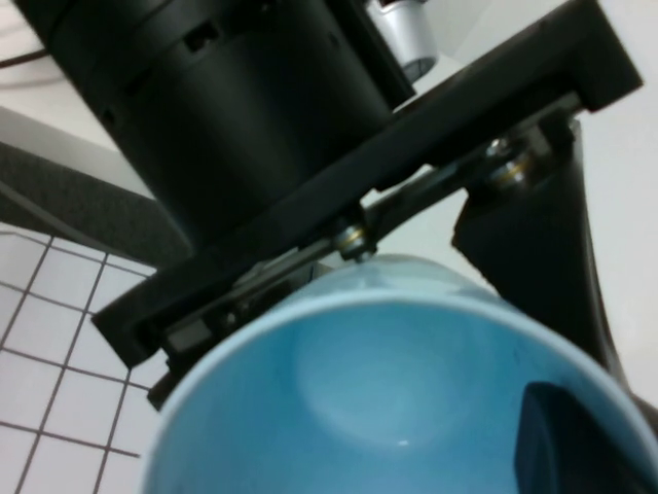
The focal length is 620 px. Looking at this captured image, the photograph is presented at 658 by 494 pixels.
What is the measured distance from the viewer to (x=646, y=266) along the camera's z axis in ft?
2.162

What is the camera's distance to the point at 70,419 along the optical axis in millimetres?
397

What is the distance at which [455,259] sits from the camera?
0.670 metres

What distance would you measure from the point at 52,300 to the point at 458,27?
29.77 inches

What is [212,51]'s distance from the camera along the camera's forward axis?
131 mm

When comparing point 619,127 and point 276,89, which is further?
point 619,127

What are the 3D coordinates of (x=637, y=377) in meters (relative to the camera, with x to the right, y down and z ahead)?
(0.326, 0.126, 0.643)

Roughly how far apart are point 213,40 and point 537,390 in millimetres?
94

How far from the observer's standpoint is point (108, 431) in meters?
0.402

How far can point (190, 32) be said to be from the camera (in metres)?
0.131

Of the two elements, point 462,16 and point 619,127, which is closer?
point 619,127

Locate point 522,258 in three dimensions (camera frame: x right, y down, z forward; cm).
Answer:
(4.3, 0.1, 13.2)

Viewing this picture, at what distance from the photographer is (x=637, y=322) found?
655 millimetres

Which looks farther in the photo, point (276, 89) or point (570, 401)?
point (276, 89)

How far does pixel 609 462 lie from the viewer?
85 mm

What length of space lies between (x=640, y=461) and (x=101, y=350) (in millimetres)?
404

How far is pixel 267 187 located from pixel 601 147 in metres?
0.710
